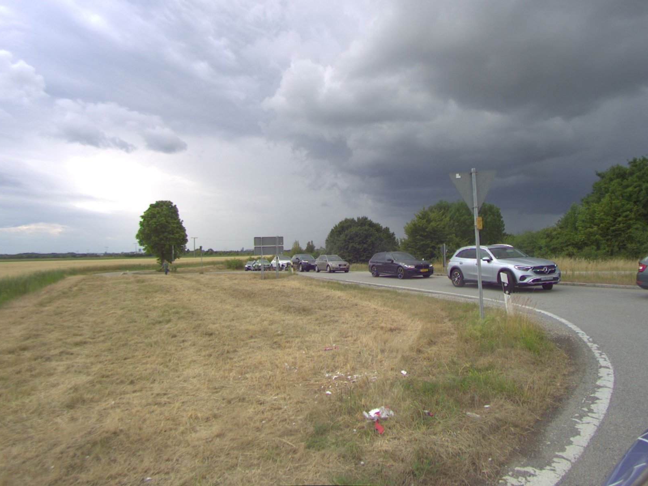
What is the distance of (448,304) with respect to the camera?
421 inches

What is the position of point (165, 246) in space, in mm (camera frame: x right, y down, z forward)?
(-18556, 397, 47178)

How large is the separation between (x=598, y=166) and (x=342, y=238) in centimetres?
3321

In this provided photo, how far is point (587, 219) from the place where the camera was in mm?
37754

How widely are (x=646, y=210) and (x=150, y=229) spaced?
164ft

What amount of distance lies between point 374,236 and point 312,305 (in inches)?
1894

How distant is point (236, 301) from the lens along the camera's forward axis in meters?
14.4

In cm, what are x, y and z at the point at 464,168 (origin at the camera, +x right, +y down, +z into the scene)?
(240, -122, 683)

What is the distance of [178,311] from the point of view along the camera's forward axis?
11.7 m

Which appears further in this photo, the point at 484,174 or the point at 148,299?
the point at 148,299

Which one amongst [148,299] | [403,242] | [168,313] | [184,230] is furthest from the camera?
[184,230]

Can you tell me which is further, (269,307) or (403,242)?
(403,242)

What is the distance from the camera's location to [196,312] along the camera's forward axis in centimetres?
1148

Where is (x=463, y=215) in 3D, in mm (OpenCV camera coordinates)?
(16372, -3136, 47173)

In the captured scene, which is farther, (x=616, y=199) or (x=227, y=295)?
(x=616, y=199)

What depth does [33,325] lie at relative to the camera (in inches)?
378

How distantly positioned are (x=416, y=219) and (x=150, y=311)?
35.5 m

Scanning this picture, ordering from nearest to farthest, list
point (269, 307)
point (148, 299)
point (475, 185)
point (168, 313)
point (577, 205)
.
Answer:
1. point (475, 185)
2. point (168, 313)
3. point (269, 307)
4. point (148, 299)
5. point (577, 205)

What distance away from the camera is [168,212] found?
48.3m

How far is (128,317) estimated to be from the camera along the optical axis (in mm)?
10674

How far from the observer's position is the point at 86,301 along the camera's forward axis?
47.0 feet

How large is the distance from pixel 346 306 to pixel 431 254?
1333 inches

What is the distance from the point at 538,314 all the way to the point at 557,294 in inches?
157
